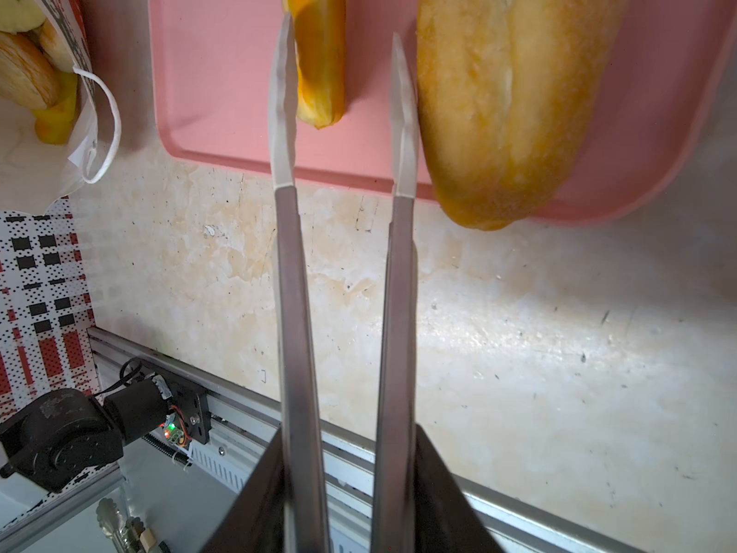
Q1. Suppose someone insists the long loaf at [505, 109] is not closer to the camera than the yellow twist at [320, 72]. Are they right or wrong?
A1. wrong

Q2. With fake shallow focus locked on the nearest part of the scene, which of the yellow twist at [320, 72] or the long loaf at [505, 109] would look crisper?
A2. the long loaf

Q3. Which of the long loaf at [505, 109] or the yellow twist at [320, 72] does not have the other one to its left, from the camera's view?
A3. the yellow twist

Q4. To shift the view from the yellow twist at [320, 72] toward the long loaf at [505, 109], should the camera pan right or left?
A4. right

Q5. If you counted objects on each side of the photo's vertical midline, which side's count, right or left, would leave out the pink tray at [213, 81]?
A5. right

